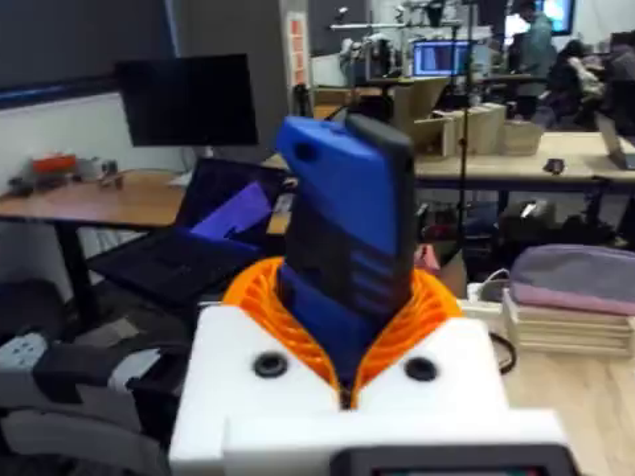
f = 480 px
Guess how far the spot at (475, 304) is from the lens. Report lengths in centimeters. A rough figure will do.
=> 87 cm
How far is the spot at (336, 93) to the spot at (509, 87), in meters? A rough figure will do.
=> 1.35 m
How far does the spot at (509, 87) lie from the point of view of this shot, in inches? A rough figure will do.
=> 125 in
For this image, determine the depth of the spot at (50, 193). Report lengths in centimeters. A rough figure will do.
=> 185 cm
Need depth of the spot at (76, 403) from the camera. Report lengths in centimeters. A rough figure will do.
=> 46 cm
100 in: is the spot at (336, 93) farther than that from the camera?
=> yes
